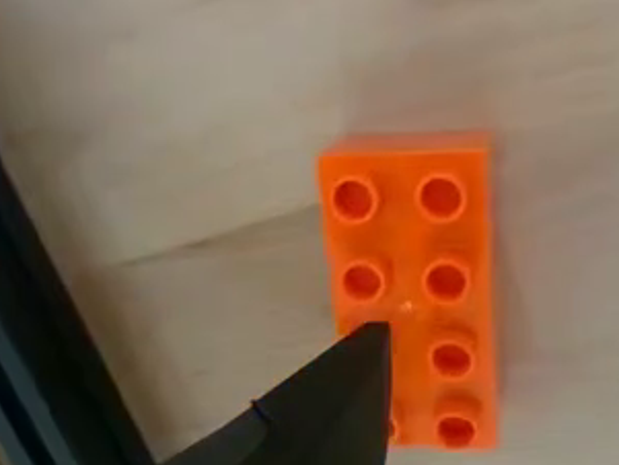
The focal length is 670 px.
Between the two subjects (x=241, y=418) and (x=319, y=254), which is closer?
(x=241, y=418)

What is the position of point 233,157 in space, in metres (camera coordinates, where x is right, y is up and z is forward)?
(-0.016, 0.016, 0.151)

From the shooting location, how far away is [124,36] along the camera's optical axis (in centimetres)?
14.7

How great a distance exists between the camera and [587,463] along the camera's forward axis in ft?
0.517

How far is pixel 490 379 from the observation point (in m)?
0.126

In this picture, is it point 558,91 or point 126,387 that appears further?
point 126,387

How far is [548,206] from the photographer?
137 millimetres

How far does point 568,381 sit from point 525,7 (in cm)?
8.6

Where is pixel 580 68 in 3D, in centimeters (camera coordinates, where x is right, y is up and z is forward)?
(5.4, 3.3, 12.6)

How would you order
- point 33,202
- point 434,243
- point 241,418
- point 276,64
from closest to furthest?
point 241,418 < point 434,243 < point 276,64 < point 33,202

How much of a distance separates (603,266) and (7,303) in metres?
0.129

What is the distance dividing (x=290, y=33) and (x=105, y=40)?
39 mm

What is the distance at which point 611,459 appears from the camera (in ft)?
0.510

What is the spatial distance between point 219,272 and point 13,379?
0.048 m

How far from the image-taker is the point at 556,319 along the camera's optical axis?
0.479 ft

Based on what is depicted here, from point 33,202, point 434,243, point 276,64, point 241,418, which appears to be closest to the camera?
point 241,418

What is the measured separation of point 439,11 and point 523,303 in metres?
0.067

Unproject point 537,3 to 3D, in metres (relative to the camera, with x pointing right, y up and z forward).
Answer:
(0.045, 0.045, 0.124)

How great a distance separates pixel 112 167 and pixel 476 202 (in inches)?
3.32

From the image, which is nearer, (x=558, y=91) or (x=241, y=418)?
(x=241, y=418)

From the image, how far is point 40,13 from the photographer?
0.492ft

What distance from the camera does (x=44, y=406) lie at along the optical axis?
0.157 m

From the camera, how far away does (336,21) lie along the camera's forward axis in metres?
0.135
